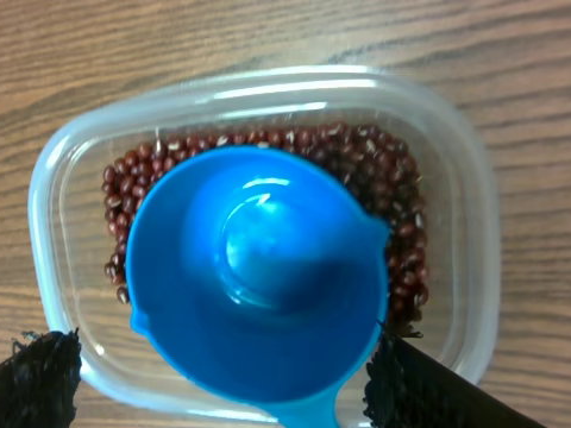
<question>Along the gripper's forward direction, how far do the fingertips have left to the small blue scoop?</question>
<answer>6.6 cm</answer>
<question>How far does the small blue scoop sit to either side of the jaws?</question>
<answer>right: 1.2 cm</answer>
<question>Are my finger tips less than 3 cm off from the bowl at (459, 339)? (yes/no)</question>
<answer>no</answer>
